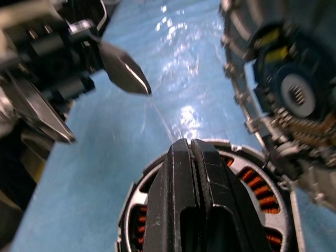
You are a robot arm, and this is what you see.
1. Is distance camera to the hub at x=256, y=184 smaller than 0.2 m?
yep
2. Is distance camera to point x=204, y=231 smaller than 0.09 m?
yep
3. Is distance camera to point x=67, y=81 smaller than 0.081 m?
nope
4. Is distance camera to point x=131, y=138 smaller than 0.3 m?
yep
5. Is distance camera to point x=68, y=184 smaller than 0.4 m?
yep
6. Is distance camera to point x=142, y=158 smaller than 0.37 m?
yep
